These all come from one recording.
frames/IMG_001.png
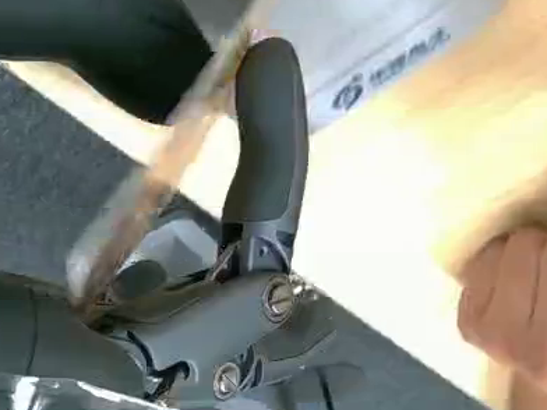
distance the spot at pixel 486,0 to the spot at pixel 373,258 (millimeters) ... 150
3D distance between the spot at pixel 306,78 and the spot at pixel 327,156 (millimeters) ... 65
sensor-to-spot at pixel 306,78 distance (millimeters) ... 167
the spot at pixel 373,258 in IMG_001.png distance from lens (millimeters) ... 287
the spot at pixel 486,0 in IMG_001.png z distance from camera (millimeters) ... 159
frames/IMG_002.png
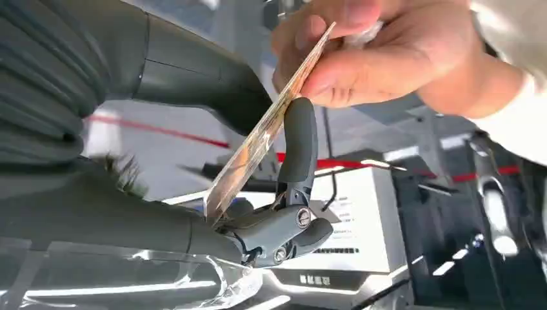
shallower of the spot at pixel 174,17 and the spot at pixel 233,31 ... spot at pixel 233,31
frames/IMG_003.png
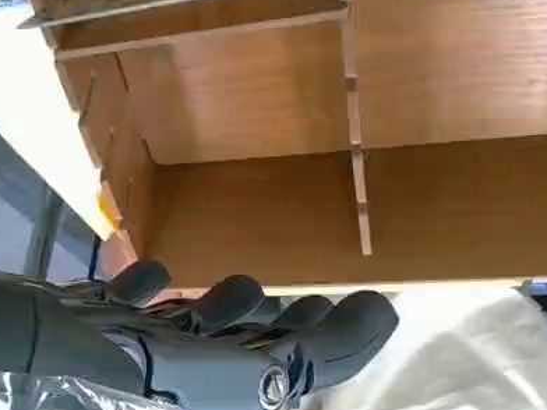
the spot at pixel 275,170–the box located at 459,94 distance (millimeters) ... 81
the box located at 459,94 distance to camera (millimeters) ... 242
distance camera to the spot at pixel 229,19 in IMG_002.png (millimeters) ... 1208
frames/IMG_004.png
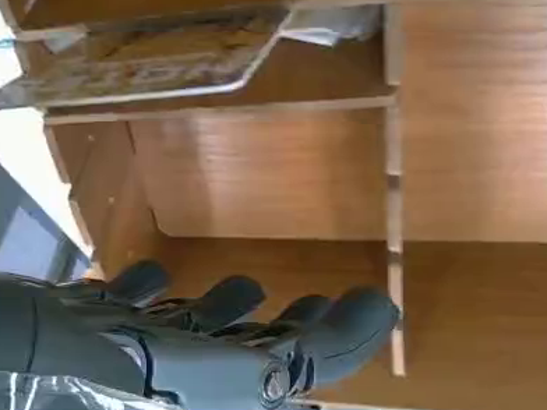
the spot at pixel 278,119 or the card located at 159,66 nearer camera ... card located at 159,66
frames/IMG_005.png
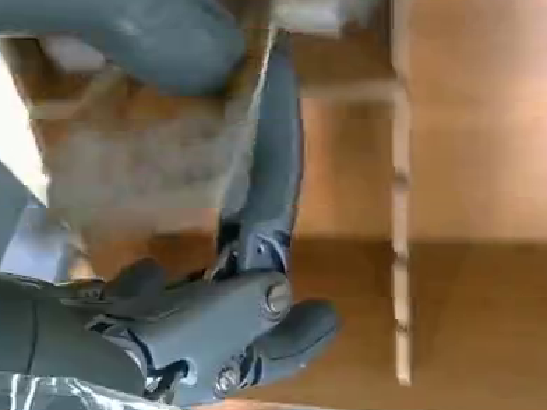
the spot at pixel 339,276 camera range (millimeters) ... 216
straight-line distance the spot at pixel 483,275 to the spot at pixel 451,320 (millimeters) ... 19
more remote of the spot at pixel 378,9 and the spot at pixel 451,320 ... spot at pixel 451,320
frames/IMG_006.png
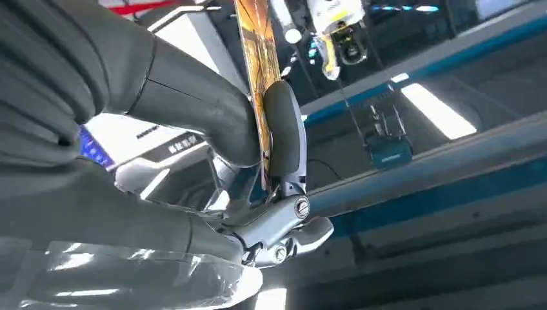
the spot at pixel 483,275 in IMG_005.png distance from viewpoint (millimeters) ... 208
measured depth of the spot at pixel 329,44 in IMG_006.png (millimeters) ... 1682
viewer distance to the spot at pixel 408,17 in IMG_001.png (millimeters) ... 159
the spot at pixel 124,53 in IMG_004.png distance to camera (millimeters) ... 124
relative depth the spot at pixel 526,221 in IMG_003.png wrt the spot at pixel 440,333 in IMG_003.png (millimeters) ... -597
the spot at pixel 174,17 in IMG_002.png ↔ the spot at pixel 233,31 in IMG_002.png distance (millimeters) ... 544
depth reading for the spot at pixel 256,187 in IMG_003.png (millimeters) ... 263
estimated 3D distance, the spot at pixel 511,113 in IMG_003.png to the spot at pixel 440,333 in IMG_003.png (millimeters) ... 633
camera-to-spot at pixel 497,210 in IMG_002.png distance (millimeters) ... 1409
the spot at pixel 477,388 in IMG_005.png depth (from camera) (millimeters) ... 189
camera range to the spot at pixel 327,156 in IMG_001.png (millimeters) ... 229
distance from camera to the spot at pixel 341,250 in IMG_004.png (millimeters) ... 230
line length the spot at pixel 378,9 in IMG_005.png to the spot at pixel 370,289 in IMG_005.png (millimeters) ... 103
